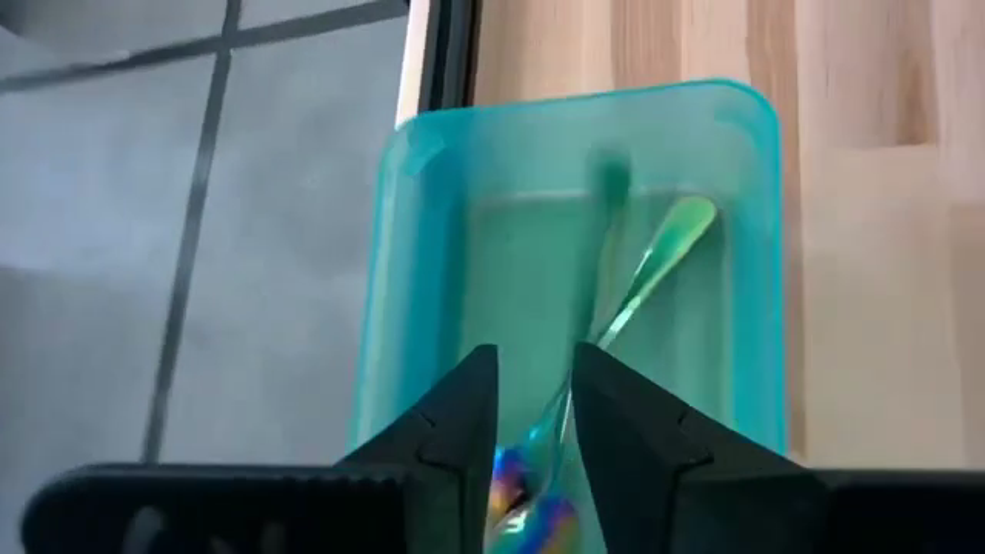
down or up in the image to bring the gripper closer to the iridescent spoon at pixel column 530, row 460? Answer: Down
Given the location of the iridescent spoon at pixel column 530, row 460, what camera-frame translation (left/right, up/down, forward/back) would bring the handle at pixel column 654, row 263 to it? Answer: 4.8 cm to the left / 7.7 cm down / 0.2 cm forward
